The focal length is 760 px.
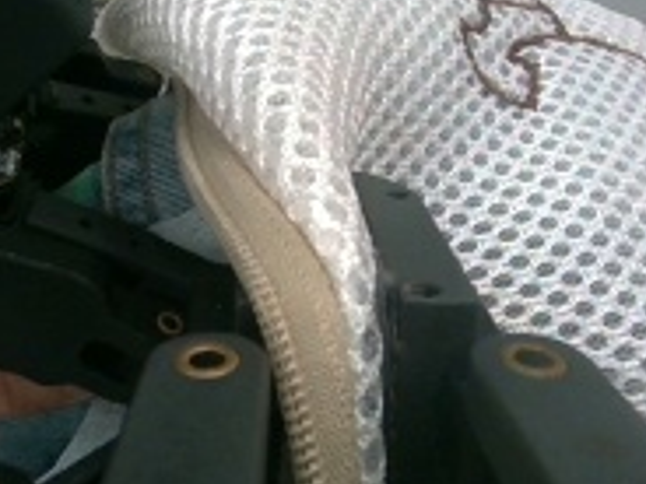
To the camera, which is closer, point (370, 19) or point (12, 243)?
point (12, 243)

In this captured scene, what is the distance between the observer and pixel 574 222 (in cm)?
16.1

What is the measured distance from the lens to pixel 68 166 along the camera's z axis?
0.514 ft

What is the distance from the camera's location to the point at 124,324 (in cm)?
13.0

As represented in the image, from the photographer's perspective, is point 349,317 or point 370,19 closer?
point 349,317

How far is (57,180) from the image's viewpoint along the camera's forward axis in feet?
0.516

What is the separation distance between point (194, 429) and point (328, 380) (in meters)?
0.019

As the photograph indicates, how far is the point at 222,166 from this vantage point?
96mm

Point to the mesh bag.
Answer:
[598, 198]

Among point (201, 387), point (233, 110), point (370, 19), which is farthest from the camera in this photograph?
point (370, 19)

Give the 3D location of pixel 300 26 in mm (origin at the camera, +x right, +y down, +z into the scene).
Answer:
(-4, -35, 123)

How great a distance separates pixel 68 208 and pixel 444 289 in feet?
0.257

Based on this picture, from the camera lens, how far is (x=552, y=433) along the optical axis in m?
0.065

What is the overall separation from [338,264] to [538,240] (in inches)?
3.29

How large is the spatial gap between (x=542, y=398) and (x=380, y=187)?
5.0cm

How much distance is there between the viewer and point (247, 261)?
86 millimetres

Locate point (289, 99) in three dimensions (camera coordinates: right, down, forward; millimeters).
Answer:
(-4, -19, 99)

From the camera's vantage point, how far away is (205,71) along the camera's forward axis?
0.346 ft
